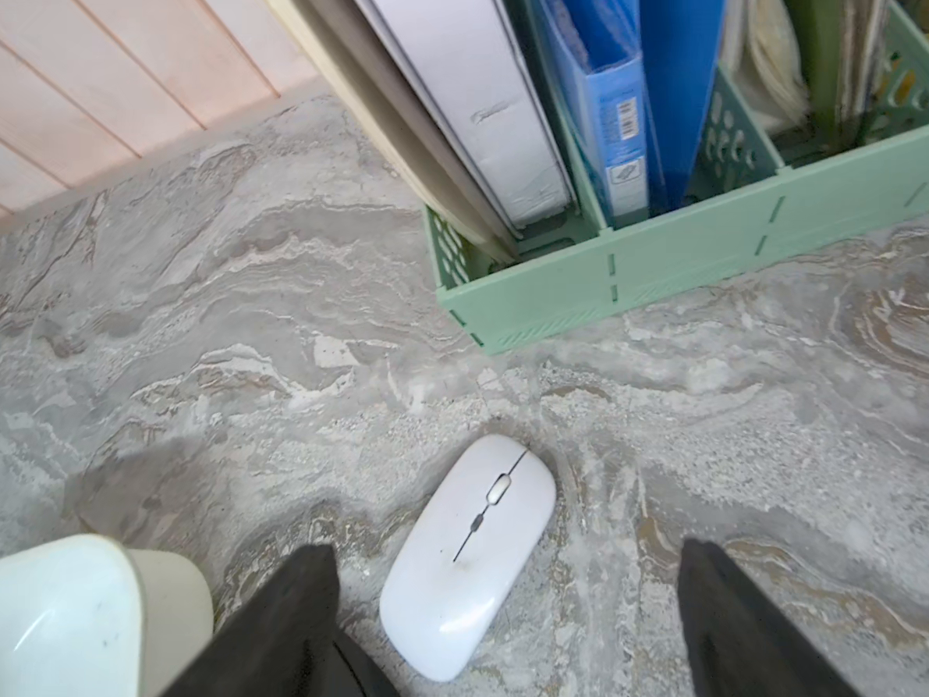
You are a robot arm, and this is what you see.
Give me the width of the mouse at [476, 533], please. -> 5.9 centimeters
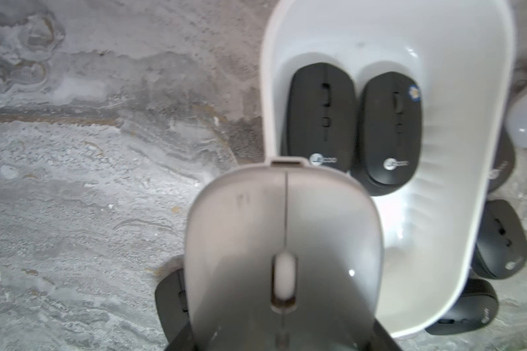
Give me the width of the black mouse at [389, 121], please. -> 5.5 centimeters
